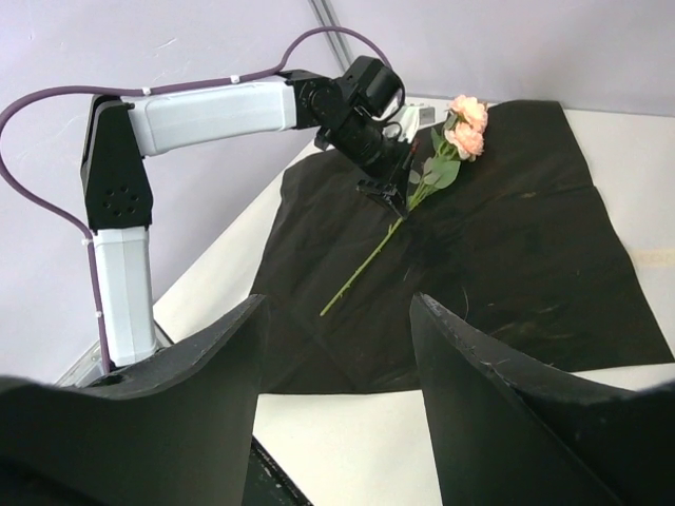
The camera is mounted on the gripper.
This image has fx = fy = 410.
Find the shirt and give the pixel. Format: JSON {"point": null}
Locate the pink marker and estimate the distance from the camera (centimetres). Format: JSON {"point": null, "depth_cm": null}
